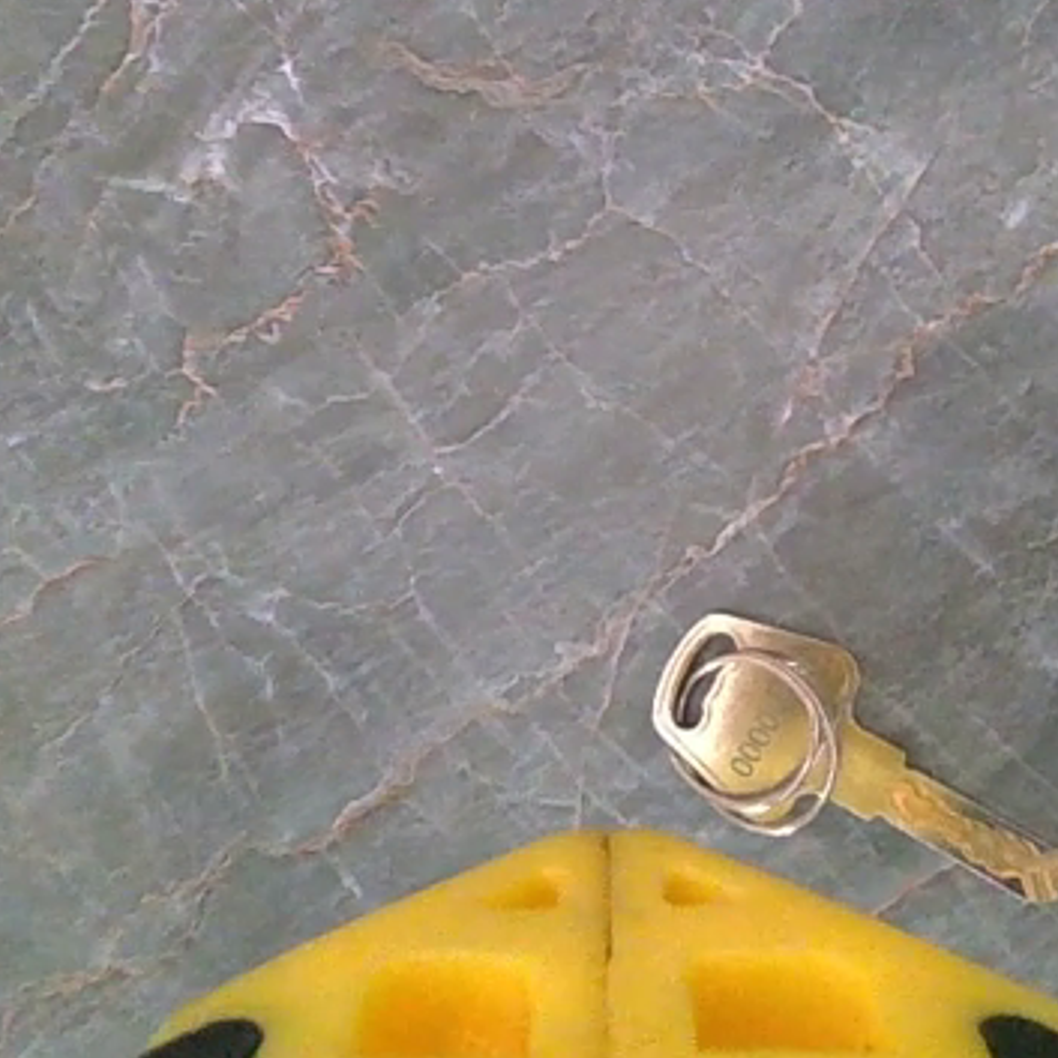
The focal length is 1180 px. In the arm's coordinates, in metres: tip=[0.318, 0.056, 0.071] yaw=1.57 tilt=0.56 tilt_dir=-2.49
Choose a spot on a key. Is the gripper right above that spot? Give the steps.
Key: pixel (753, 714)
Spot straight below the gripper: (769, 730)
Error right in the picture ≈ -0.002 m
Error up in the picture ≈ 0.001 m
Picture right, in the arm's axes = (cos(yaw), sin(yaw)) = (cos(1.57), sin(1.57)) = (0.001, 1.000)
Picture up, in the arm's axes = (-sin(yaw), cos(yaw)) = (-1.000, 0.001)
Move = error right × picture right + error up × picture up = -0.002 × (0.001, 1.000) + 0.001 × (-1.000, 0.001) = (-0.001, -0.002) m
New position = tip + move = (0.318, 0.056) + (-0.001, -0.002) = (0.317, 0.054) m
Length of the move = √((-0.001)² + (-0.002)²) = 0.002 m
Lined up (within 0.02 m)? 0.002 < 0.02, so yes
